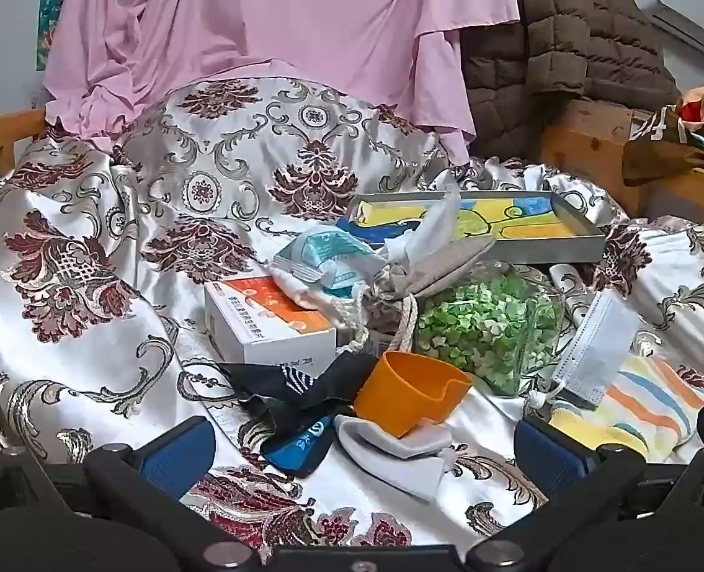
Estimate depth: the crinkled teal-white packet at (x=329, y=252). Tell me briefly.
Roughly 15.4 inches.
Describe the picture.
Assorted household items, including socks, a box, a face mask and a jar of green bits, lie piled on a shiny floral-patterned cover in front of a gripper.
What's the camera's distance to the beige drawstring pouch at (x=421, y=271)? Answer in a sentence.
Its depth is about 15.2 inches.
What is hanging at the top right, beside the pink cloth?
A brown quilted jacket
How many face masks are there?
One
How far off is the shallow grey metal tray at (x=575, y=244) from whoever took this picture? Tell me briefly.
Somewhere near 20.9 inches.
